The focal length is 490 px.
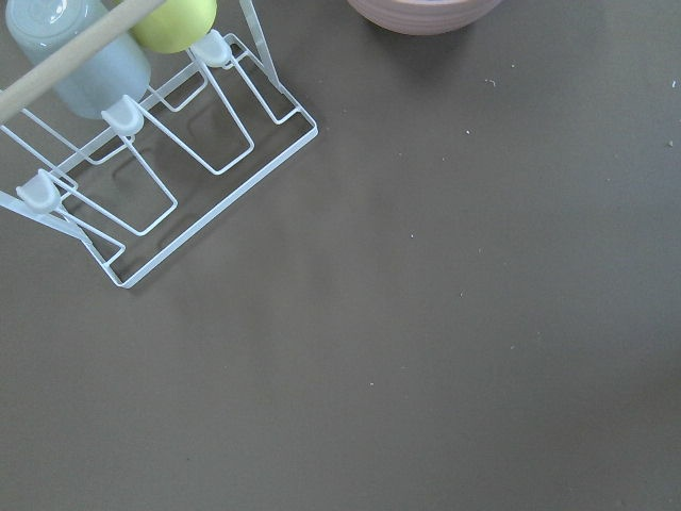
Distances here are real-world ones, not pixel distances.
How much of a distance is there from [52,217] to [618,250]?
47.7 cm

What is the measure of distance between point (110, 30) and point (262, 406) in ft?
0.97

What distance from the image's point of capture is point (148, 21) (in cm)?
35.8

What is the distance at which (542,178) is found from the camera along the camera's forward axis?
442 mm

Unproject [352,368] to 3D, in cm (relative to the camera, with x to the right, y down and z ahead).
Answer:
(1.0, 9.3, 41.8)

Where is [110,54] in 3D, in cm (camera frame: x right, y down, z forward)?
(-16.2, -14.3, 34.7)

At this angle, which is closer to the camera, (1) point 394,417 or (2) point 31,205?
(2) point 31,205

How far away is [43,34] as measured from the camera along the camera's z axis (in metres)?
0.30

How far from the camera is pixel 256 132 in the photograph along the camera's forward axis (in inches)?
18.22

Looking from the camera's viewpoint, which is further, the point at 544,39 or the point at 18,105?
the point at 544,39

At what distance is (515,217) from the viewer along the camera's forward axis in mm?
436

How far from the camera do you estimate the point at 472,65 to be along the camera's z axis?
46.6 centimetres

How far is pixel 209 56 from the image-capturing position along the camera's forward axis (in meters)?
0.30

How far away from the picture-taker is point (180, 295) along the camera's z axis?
43.8 centimetres

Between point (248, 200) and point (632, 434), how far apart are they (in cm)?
37.8

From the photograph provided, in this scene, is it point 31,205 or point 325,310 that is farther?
point 325,310

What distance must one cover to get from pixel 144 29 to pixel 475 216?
0.998 ft
